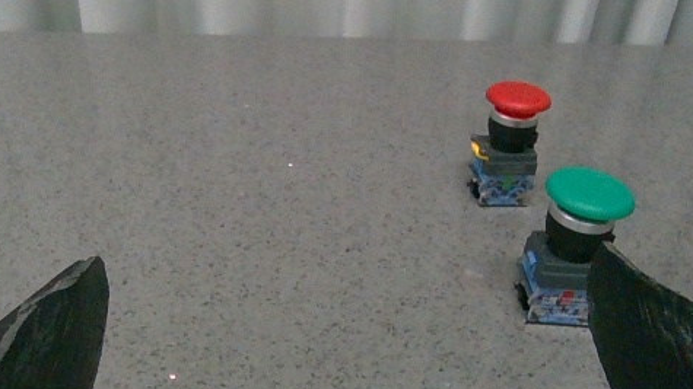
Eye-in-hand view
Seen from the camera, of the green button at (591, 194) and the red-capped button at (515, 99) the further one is the red-capped button.
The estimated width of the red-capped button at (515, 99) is 3.7 centimetres.
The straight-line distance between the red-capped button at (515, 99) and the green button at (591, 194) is 10.0 centimetres.
